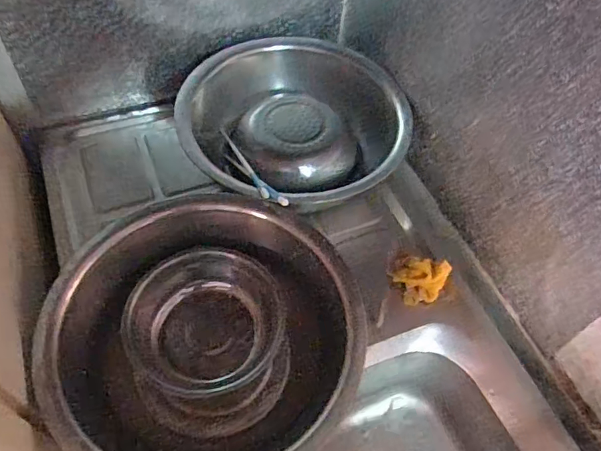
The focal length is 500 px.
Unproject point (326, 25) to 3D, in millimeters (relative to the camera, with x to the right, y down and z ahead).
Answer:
(46, -359, 893)

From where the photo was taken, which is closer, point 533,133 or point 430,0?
point 533,133

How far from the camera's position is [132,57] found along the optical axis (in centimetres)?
79.9

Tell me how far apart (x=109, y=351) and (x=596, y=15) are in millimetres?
592

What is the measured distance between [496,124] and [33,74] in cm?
66.6

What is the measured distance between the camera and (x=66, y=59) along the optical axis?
0.747 m

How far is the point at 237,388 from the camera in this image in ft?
1.997

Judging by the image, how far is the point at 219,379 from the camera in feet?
2.006

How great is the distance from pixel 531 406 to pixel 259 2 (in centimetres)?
70.0

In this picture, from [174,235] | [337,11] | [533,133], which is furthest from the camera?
[337,11]

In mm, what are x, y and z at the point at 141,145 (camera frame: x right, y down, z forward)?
(-268, -135, 840)

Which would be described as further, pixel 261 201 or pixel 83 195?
pixel 83 195

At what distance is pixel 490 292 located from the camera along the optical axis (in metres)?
0.719

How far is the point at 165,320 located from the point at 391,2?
0.555 meters

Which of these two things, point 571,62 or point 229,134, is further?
point 229,134

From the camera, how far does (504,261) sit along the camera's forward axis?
0.661 metres

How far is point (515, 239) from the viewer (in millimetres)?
630

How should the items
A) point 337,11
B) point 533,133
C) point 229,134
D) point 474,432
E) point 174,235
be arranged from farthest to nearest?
point 337,11, point 229,134, point 474,432, point 174,235, point 533,133

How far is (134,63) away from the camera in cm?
80.9

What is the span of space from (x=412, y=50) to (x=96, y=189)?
0.533 m

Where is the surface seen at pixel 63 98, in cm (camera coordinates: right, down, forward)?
(-38.0, -20.3, 79.8)

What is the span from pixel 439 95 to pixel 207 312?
0.435 m

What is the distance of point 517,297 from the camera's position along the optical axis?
2.147 feet
